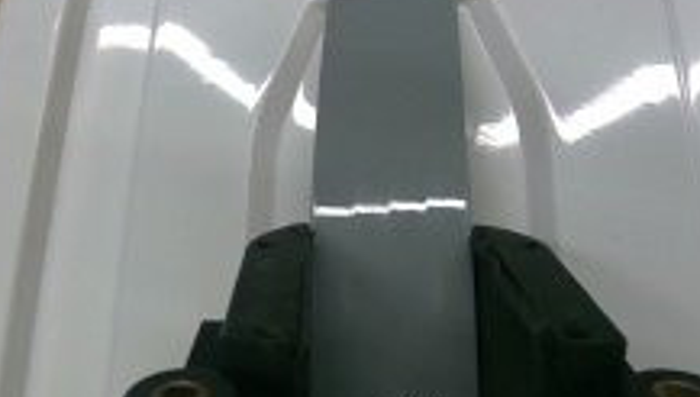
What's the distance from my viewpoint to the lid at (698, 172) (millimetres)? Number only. 145
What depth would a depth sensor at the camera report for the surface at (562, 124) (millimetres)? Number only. 160
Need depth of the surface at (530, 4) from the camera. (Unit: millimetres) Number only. 173
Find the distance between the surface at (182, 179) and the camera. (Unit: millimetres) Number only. 173
